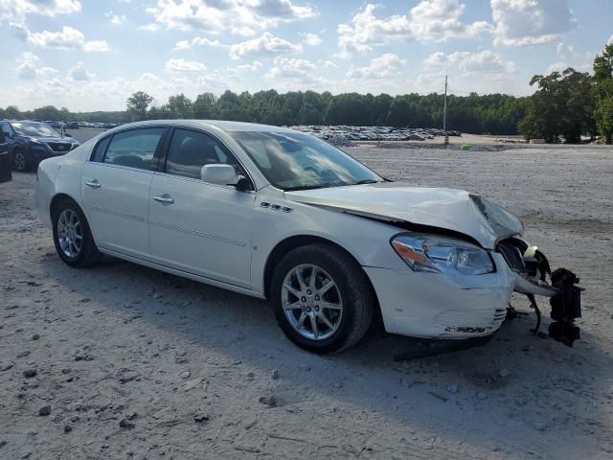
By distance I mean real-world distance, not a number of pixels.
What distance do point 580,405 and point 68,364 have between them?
328 cm

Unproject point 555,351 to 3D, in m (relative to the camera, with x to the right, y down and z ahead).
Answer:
(1.83, 0.89, 4.18)

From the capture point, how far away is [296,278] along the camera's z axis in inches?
161

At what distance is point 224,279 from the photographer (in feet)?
14.9

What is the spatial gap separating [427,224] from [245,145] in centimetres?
180

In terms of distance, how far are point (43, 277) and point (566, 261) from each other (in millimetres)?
5807

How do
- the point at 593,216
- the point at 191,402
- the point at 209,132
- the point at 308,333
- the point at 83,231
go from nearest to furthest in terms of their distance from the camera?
the point at 191,402 → the point at 308,333 → the point at 209,132 → the point at 83,231 → the point at 593,216

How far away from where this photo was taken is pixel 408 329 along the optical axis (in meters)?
3.67

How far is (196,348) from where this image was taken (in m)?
4.16

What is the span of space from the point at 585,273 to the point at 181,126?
4491 mm

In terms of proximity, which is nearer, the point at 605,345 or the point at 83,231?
the point at 605,345

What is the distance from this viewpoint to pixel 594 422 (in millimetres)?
3215

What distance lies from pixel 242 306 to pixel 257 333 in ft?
2.11

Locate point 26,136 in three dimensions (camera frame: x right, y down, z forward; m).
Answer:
(-8.80, -2.93, 17.86)

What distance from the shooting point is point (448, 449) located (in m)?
2.95

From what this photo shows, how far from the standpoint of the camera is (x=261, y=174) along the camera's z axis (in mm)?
4477

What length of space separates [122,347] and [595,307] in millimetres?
4051

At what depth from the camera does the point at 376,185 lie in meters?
4.84

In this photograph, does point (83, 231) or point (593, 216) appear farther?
point (593, 216)

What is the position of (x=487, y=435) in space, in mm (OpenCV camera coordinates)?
(977, 1111, 3074)

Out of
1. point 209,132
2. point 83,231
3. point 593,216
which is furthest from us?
point 593,216

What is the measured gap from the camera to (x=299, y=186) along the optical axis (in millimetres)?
4500

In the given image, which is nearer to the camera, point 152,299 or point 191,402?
point 191,402
